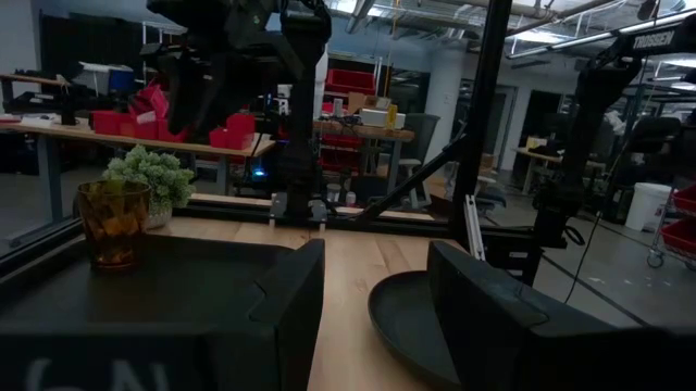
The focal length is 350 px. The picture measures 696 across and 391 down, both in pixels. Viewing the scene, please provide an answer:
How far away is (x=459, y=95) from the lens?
548.8cm

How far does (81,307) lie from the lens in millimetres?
415

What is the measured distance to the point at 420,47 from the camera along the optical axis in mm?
5452

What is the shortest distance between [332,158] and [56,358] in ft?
10.393

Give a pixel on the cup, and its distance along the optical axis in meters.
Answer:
(112,222), 0.490 meters

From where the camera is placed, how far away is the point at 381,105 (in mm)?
2842

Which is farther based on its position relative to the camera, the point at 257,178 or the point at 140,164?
the point at 257,178

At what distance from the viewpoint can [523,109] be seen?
5.445 meters

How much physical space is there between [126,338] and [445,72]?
5.935 m

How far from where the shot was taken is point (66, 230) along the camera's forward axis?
0.570 metres

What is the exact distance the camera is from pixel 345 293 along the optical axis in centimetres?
52.9

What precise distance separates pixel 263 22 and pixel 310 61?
0.931 ft

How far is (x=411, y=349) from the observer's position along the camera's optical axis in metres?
0.421

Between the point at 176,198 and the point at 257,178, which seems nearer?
the point at 176,198

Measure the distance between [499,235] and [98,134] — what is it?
7.940 feet

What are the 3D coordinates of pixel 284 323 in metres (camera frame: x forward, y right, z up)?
(0.061, -0.011, -0.022)

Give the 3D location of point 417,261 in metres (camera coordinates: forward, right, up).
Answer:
(0.673, 0.127, -0.120)

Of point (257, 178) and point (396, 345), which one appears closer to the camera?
point (396, 345)
